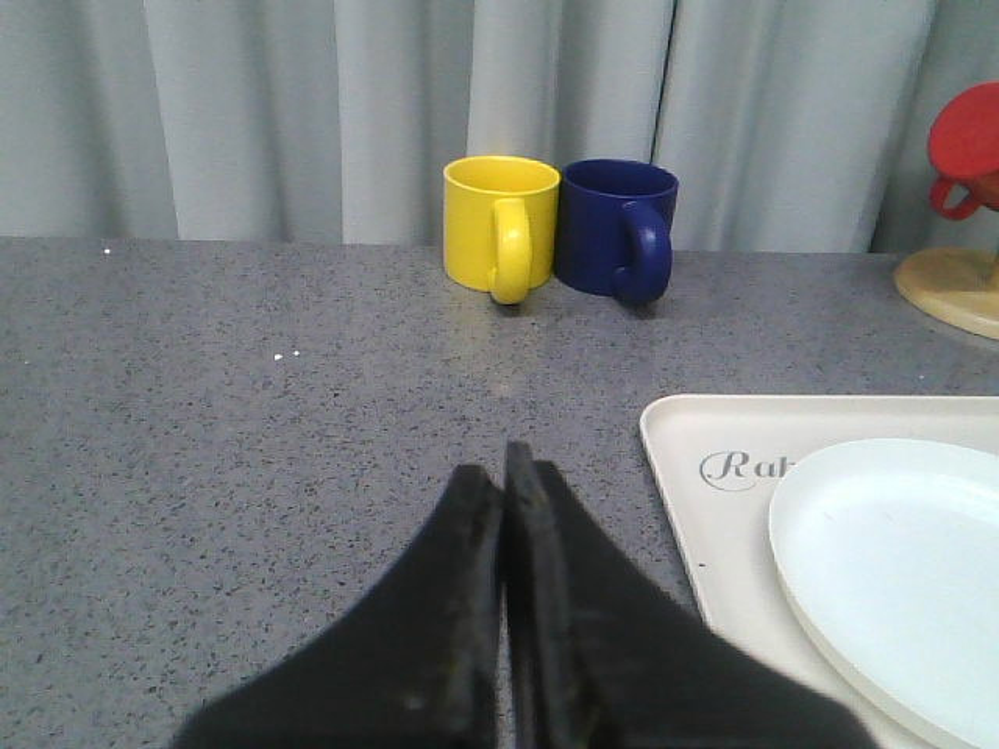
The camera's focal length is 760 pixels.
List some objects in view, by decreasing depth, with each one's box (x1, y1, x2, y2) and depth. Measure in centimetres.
- wooden mug holder: [894, 247, 999, 340], 60.6 cm
- dark blue mug: [554, 159, 679, 304], 55.3 cm
- yellow mug: [443, 156, 560, 304], 54.0 cm
- beige tray: [640, 395, 999, 749], 41.7 cm
- white plate: [770, 438, 999, 749], 36.6 cm

